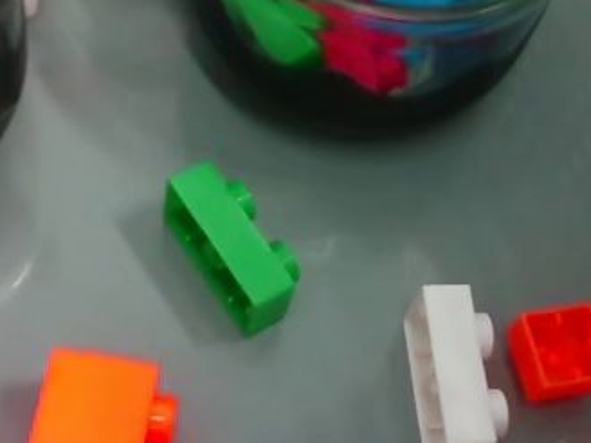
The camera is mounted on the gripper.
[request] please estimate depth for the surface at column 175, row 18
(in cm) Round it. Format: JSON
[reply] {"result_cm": 23}
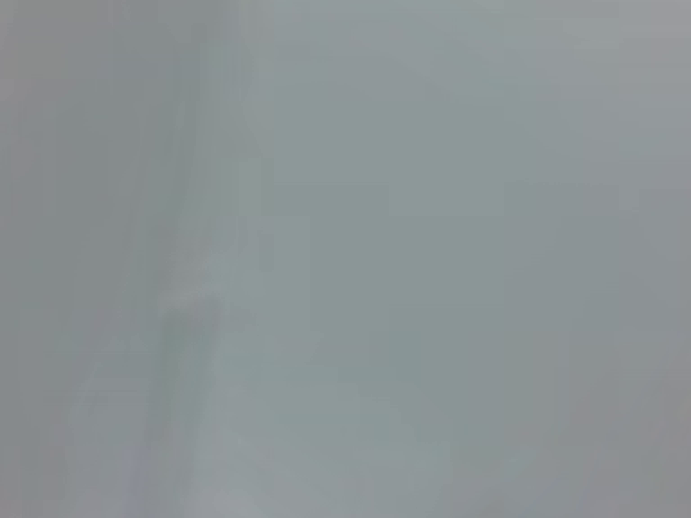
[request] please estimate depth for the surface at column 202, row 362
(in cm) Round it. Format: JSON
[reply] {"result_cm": 79}
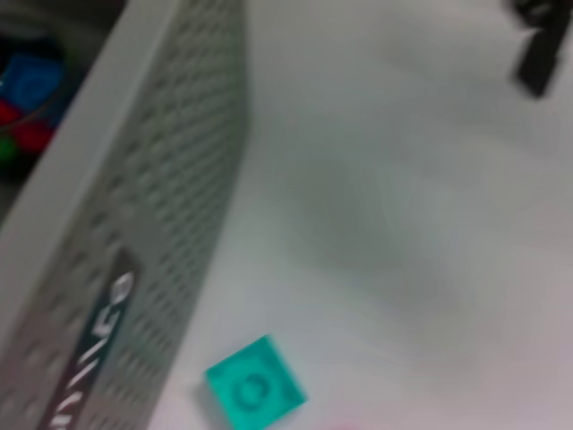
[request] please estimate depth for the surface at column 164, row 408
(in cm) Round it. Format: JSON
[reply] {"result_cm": 23}
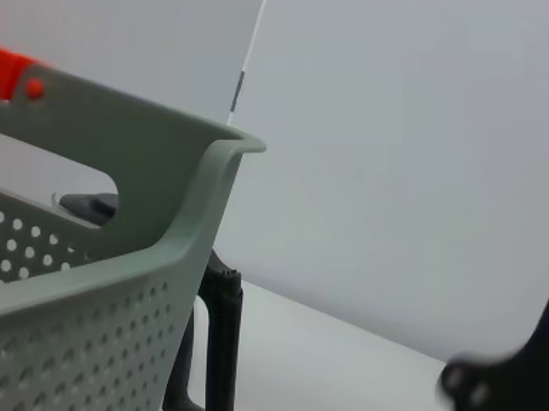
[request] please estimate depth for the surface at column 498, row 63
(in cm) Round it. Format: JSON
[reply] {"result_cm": 80}
